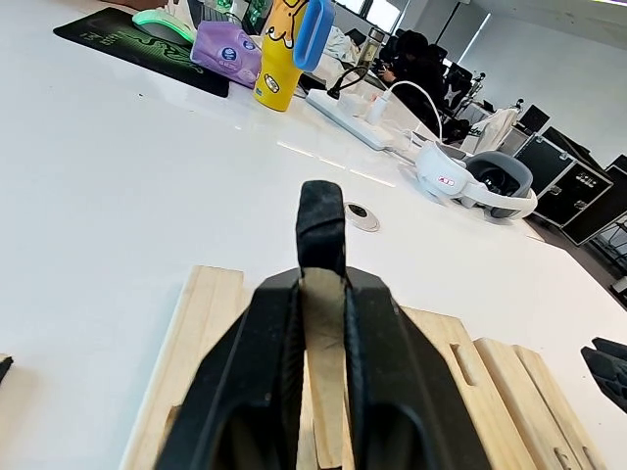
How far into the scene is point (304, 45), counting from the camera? 481 mm
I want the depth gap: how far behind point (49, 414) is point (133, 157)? 150 mm
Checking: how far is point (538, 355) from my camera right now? 299 mm
